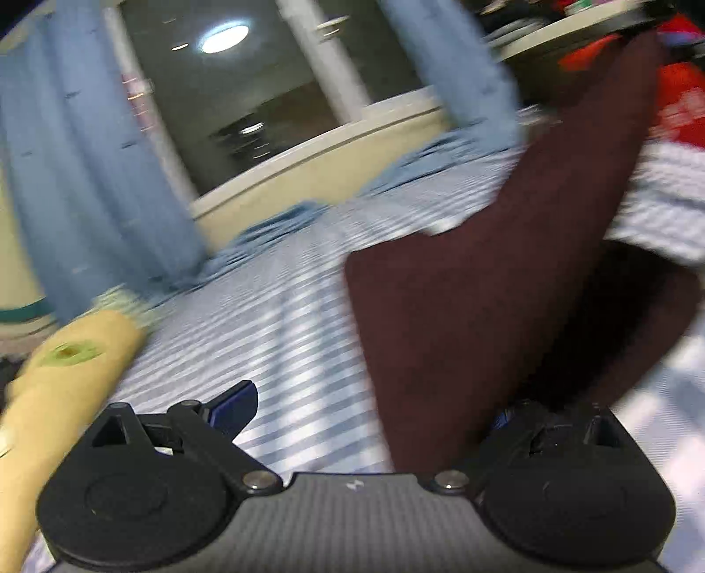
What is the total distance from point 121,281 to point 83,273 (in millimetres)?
226

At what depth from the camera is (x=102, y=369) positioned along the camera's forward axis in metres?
0.53

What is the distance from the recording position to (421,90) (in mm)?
1188

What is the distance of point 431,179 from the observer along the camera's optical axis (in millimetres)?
935

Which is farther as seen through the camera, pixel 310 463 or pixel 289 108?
pixel 289 108

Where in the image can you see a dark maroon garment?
[485,286]

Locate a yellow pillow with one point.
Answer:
[65,374]

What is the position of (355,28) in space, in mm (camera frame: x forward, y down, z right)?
(1079, -1252, -2)

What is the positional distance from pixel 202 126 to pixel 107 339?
3.526 ft

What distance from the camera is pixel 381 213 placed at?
30.67 inches

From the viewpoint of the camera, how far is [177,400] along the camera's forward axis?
0.38 m

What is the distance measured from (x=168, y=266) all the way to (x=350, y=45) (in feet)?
4.04

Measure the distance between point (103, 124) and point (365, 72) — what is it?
1.13m

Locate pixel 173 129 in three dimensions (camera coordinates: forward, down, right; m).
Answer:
(1.165, -0.808, -0.842)

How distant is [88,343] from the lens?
546mm

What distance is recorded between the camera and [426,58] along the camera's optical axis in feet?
3.16

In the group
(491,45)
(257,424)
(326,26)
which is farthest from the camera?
(326,26)

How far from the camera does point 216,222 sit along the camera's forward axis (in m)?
1.24

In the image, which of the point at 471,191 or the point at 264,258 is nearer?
the point at 471,191
